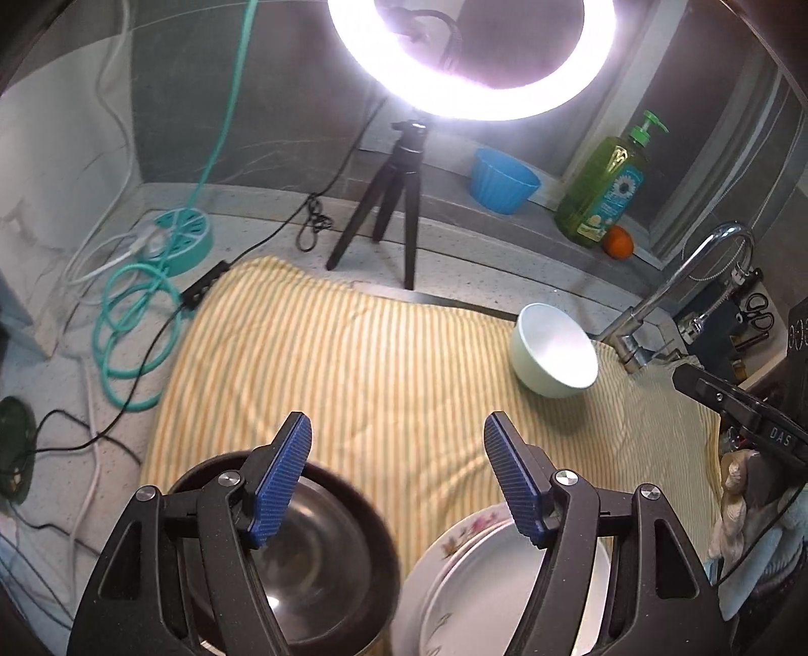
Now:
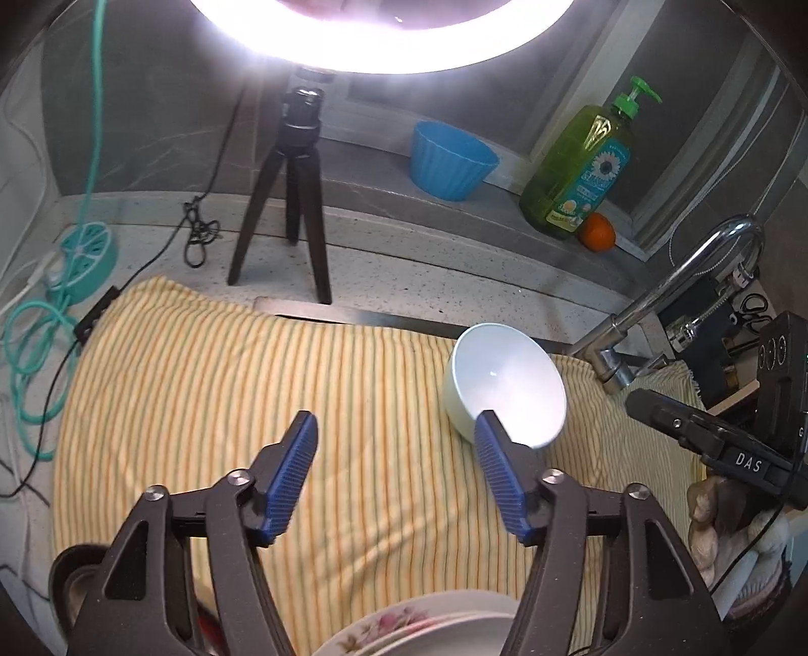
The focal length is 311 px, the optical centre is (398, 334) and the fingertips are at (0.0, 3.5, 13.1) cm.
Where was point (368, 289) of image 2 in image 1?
[440, 281]
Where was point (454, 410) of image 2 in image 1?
[520, 363]
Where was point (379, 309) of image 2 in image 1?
[450, 296]
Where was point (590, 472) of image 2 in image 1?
[618, 432]
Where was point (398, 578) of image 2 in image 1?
[480, 493]
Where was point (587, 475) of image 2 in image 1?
[615, 434]
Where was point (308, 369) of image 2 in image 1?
[408, 332]
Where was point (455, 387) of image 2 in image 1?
[523, 342]
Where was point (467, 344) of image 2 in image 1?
[528, 316]
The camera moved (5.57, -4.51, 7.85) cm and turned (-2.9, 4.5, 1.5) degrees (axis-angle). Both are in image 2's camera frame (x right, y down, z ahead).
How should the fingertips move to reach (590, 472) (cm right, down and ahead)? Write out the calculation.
Match in image 1: (618, 432)
Lens distortion: too large to triangulate
Depth by eye ~ 25.7 cm
Right of the camera ~ 20.2 cm
Down from the camera ~ 14.6 cm
Offset = (right, down, depth) - fingertips = (20.2, 14.6, 25.7) - (0.0, 3.5, 13.1) = (20.2, 11.1, 12.6) cm
Would closing now pinch that exact spot? no
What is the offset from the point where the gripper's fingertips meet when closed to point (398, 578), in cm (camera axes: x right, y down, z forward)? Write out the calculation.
Match in image 1: (480, 493)
Lens distortion: too large to triangulate
Depth by eye ~ 16.5 cm
Right of the camera ~ 0.0 cm
Down from the camera ~ 16.8 cm
Offset = (right, down, depth) - fingertips = (0.0, 16.8, 16.5) - (0.0, 3.5, 13.1) = (0.0, 13.3, 3.4) cm
Would closing now pinch that exact spot? no
